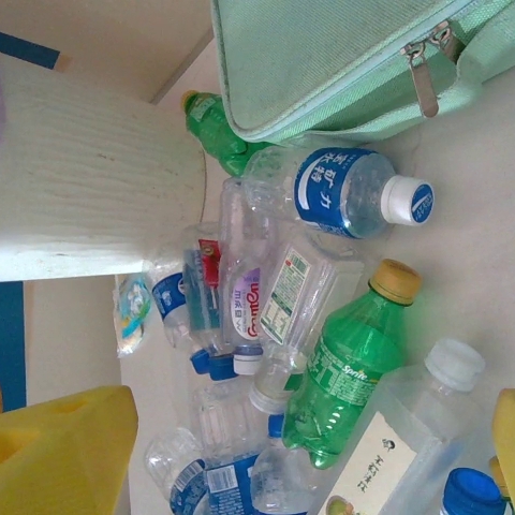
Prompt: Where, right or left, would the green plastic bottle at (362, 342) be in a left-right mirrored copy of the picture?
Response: Left

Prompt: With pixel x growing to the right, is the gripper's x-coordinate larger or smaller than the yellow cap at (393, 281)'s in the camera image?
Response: Smaller

